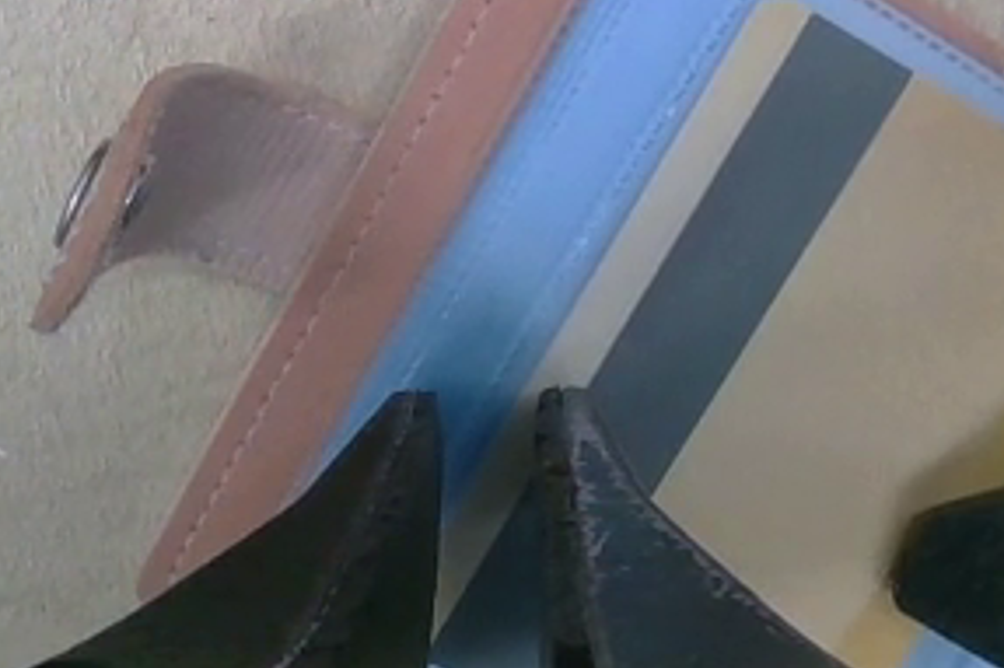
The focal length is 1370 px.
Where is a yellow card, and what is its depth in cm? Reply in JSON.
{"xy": [928, 354], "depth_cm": 15.1}
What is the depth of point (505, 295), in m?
0.15
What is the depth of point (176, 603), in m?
0.09
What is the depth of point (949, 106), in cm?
14.6
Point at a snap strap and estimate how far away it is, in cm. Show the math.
Pixel: (180, 197)
Edge pixels: (88, 165), (300, 271)
Span in the image = √((300 - 88)² + (271 - 165)²) = 237 px
Physical span ≈ 2.5 cm
Distance = focal length × physical span / span in the image = 1370 × 2.5 / 237 = 14.5 cm
